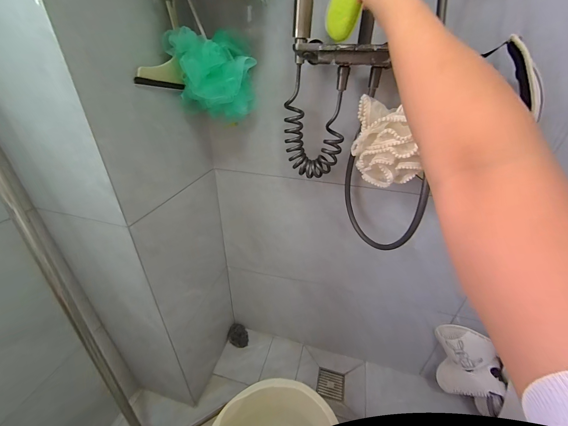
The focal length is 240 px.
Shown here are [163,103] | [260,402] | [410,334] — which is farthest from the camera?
[410,334]

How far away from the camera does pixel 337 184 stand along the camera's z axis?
2.120 ft

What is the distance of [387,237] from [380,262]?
5.49 inches

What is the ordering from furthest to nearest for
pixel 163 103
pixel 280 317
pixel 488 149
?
pixel 280 317
pixel 163 103
pixel 488 149

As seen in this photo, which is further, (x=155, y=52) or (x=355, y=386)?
(x=355, y=386)

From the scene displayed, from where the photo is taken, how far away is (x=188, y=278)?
68.3cm

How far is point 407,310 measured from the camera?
2.805ft

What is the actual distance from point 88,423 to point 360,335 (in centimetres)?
107.7

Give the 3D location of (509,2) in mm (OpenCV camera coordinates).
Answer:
(381, -356, 410)

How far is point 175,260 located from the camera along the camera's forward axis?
613 mm

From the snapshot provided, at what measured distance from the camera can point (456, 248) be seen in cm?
20.7

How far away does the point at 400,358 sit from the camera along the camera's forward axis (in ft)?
3.270

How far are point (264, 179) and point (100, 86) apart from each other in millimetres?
415

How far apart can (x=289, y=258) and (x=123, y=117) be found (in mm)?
629

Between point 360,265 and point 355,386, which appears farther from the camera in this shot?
point 355,386

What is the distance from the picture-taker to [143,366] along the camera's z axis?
863 mm

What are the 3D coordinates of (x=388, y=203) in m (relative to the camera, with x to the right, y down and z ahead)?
(0.282, -0.027, 0.656)

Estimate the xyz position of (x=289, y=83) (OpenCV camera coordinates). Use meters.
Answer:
(0.014, -0.311, 0.584)

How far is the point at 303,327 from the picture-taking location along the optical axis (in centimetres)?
104.8

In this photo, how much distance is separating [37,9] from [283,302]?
3.271 feet

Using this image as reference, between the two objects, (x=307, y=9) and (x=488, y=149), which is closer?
(x=488, y=149)

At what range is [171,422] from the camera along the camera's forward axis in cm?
87.6

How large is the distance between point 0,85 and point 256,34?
457 millimetres
